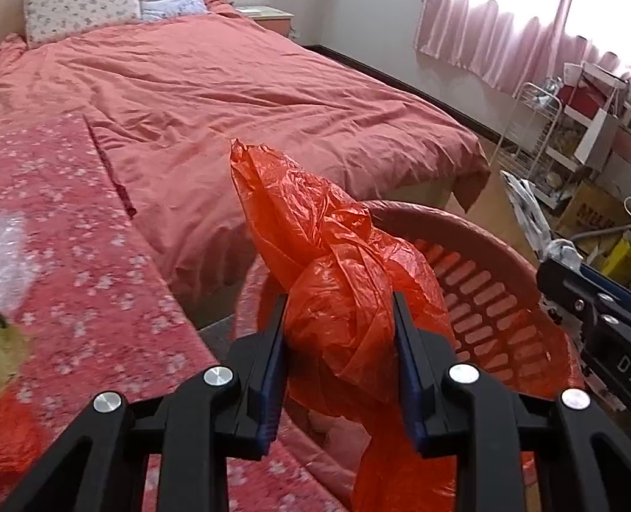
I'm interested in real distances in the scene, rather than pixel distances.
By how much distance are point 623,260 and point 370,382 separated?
1689mm

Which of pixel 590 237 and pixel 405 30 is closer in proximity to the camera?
pixel 590 237

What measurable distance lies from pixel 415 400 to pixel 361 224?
0.238 feet

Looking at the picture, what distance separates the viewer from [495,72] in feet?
6.146

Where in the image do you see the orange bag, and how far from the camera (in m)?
[344, 296], 0.105 m

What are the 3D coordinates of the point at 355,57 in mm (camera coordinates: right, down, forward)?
(304, -1578, 2695)

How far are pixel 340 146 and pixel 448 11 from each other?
1855 mm

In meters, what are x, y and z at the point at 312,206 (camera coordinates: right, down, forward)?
(-0.001, -0.018, 0.132)

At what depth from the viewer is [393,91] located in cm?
118.5

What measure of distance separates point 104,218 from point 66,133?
0.176 metres

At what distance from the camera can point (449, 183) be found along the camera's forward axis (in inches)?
49.66

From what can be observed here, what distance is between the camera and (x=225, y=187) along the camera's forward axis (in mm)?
686

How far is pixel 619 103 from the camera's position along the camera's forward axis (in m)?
1.200

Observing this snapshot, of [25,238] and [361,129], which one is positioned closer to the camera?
[25,238]

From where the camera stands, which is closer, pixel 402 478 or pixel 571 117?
pixel 402 478

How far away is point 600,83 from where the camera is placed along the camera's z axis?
1.211 meters

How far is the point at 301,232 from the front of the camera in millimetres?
124

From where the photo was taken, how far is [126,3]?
148.5cm

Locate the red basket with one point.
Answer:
(496, 296)
